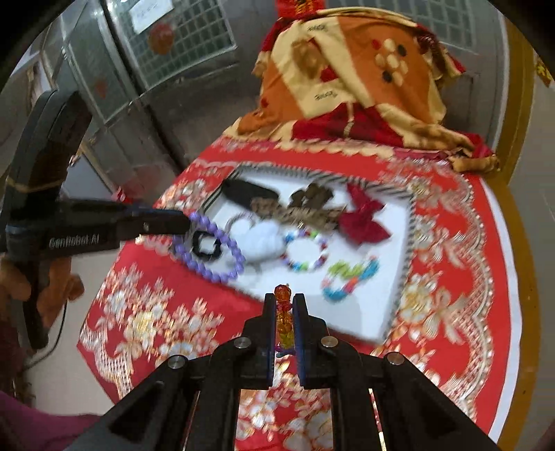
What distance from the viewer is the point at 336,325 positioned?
0.757 ft

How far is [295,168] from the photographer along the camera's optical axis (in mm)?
361

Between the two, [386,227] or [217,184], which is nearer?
[386,227]

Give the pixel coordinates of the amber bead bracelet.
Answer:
[283,317]

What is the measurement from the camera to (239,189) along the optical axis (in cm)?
36.2

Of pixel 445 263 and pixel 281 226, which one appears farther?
pixel 281 226

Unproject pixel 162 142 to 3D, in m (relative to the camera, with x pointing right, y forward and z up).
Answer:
(-0.744, 1.094, 0.657)

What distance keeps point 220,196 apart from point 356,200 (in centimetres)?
24.6

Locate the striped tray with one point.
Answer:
(395, 302)

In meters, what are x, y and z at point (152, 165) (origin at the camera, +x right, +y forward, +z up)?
(-0.950, 1.306, 0.600)

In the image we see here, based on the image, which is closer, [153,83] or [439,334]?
[439,334]

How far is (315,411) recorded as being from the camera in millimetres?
178

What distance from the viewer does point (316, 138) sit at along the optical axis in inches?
18.48

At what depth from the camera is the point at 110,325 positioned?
11.63 inches

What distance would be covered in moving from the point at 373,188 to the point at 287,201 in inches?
5.81

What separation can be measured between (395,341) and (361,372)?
18.8cm

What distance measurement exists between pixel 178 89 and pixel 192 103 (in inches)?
4.58

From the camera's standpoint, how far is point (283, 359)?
0.22 m

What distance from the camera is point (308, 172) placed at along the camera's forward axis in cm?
35.4
